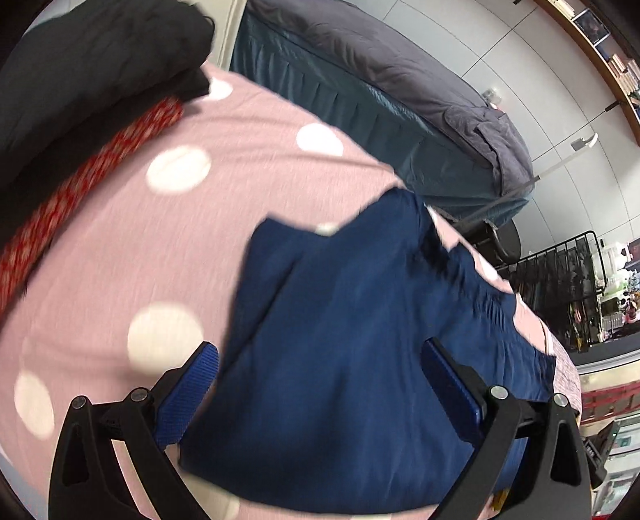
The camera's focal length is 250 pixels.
Query: which one closer to camera, the spot at pixel (289, 297) or the spot at pixel (344, 172)?
Result: The spot at pixel (289, 297)
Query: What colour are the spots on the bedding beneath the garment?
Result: The spots are white.
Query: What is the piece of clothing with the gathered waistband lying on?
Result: It is lying on a polka-dot bed cover.
Query: Depth-wise, the pink polka-dot cover at pixel (157, 247) or the grey-covered bed at pixel (382, 81): which comes first?
Result: The pink polka-dot cover
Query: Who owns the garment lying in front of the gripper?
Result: Can't tell from the photo.
Query: For my depth test, please say which of the spot at pixel (340, 173) and the spot at pixel (253, 68) is the farther object.
Result: The spot at pixel (253, 68)
